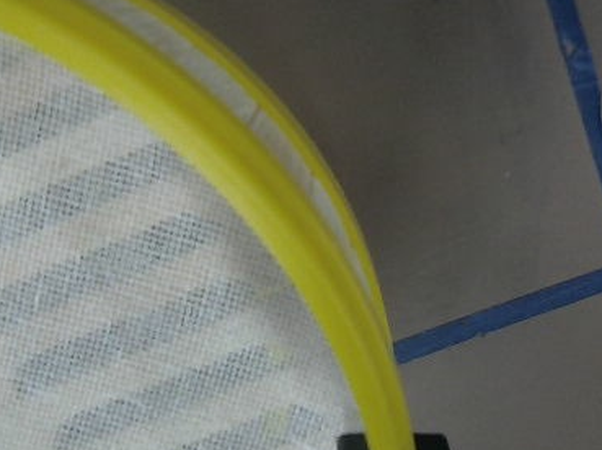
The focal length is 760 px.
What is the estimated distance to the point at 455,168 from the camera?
28.5 cm

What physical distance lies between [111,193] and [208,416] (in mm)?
52

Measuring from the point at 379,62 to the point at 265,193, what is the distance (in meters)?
0.18

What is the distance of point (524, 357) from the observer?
0.30 metres

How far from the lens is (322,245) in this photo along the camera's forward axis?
0.11m

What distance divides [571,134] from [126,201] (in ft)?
0.63

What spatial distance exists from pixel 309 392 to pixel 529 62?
0.567ft

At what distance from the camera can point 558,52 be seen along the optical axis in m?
0.27

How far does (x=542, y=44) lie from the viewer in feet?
0.90

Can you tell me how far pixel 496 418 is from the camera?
308 millimetres

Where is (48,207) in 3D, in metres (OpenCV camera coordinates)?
(-0.049, -0.003, 0.150)

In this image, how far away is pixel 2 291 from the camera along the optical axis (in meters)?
0.16

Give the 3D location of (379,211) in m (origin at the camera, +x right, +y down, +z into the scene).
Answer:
(0.030, -0.005, 0.288)

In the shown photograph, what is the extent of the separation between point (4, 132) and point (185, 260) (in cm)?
4.2

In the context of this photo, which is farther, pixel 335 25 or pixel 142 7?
pixel 335 25

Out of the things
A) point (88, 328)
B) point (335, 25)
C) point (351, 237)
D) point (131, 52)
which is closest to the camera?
point (131, 52)

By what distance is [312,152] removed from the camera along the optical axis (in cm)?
13.7

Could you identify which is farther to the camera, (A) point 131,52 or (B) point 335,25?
(B) point 335,25

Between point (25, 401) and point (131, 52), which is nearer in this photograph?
point (131, 52)

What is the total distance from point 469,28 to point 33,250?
0.598ft

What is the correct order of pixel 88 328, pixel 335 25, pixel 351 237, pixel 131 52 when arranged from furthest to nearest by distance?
pixel 335 25 > pixel 88 328 > pixel 351 237 > pixel 131 52

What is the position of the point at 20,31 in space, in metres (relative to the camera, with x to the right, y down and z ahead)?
(-0.039, -0.027, 0.107)

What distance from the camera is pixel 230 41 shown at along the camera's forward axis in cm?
27.3
